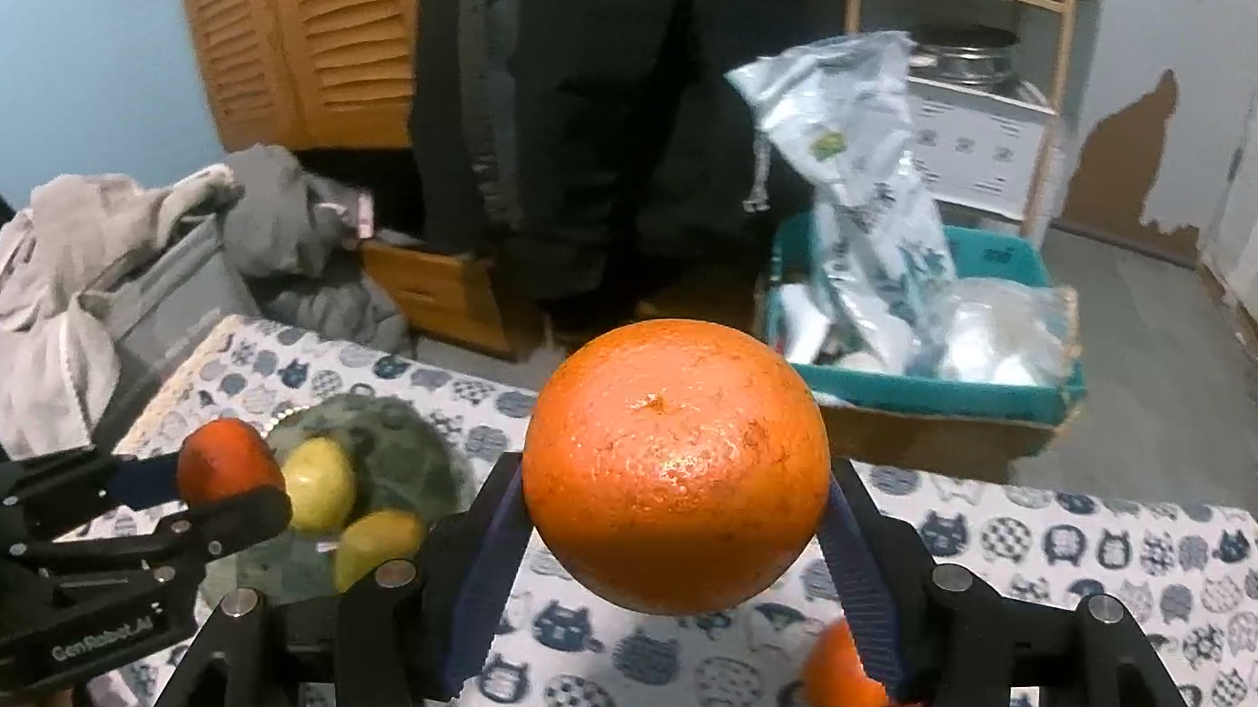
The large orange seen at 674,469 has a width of 0.055 m.
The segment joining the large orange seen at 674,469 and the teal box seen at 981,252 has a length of 0.715 m.
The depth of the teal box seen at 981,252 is 0.661 m.
